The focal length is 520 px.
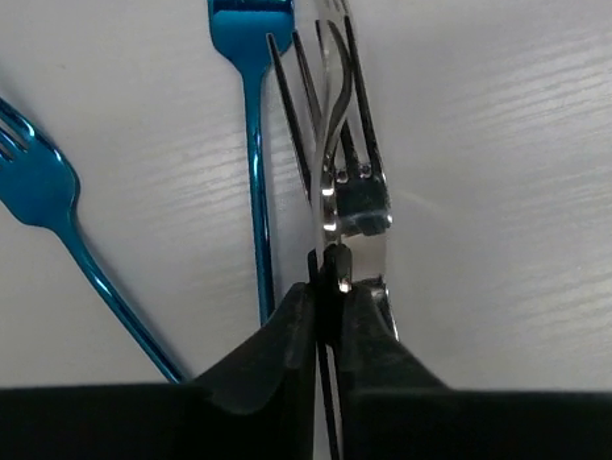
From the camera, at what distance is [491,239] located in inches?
5.90

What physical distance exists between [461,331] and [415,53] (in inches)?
3.30

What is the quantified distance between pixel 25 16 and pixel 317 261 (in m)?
0.108

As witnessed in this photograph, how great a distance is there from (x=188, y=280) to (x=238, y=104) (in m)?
0.055

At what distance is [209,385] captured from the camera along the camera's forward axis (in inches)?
3.09

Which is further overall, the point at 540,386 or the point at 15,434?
the point at 540,386

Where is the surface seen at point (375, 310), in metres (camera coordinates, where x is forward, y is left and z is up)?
(0.118, -0.016, -0.019)

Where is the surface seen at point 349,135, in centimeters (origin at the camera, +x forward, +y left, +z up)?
(14.6, -1.2, 2.7)

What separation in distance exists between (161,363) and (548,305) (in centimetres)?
12.2

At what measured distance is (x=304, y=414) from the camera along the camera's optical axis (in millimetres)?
88

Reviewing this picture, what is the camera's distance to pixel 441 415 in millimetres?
31

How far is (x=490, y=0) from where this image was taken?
0.139 meters

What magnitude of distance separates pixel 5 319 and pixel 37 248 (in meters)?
0.026

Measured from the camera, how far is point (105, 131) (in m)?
0.157

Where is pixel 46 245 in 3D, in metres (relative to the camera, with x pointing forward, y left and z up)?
(0.165, 0.079, -0.005)

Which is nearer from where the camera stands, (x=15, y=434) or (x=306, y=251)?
(x=15, y=434)

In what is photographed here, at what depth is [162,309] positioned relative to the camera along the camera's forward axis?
16.5cm

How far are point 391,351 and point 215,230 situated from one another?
82mm

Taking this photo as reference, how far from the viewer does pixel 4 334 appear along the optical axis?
0.563 ft

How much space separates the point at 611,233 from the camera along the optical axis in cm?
14.6

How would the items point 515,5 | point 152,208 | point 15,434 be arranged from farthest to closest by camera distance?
point 152,208, point 515,5, point 15,434

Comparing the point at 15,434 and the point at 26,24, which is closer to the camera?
the point at 15,434

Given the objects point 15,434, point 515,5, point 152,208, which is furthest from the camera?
point 152,208
